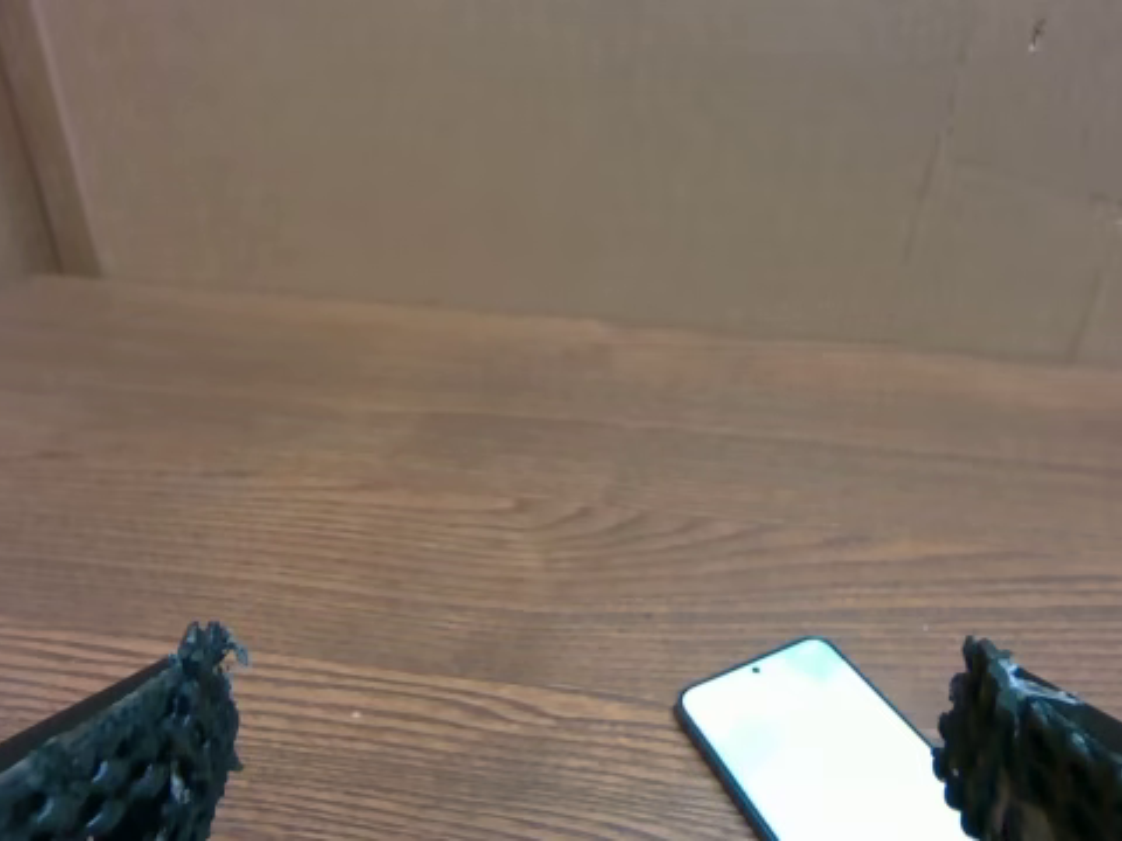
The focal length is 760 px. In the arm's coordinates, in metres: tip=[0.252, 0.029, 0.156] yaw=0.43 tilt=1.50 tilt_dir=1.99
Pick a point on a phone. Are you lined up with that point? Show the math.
Phone: at (819, 755)
Going straight down, the gripper lands: below the picture
Error right in the picture ≈ 0.089 m
Error up in the picture ≈ 0.109 m
Picture right, in the arm's axes = (cos(yaw), sin(yaw)) = (cos(0.43), sin(0.43)) = (0.909, 0.417)
Picture up, in the arm's axes = (-sin(yaw), cos(yaw)) = (-0.417, 0.909)
Move = error right × picture right + error up × picture up = 0.089 × (0.909, 0.417) + 0.109 × (-0.417, 0.909) = (0.035, 0.136) m
New position = tip + move = (0.252, 0.029) + (0.035, 0.136) = (0.287, 0.165) m
Length of the move = √(0.035² + 0.136²) = 0.140 m
Lined up (within 0.02 m)? 0.140 ≥ 0.02, so no
